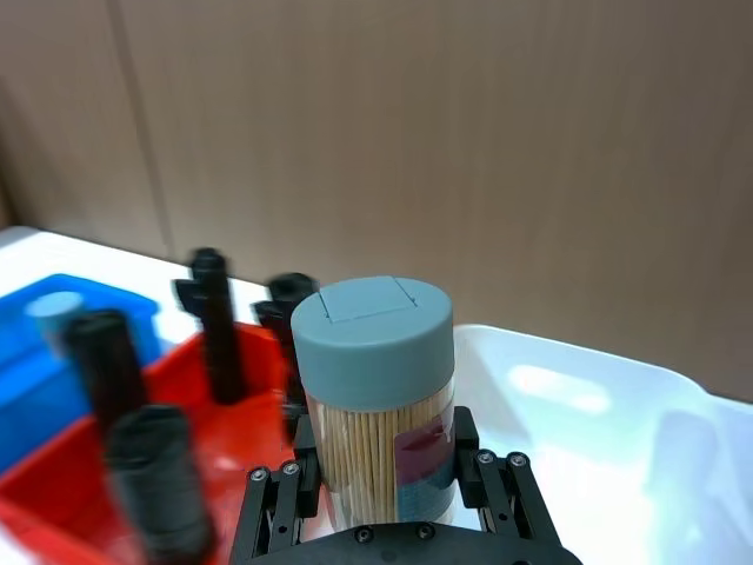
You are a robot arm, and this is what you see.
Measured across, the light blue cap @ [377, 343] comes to 36 millimetres.
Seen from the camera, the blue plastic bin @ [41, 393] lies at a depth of 403 millimetres.
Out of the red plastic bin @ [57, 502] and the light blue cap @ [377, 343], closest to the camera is the light blue cap.
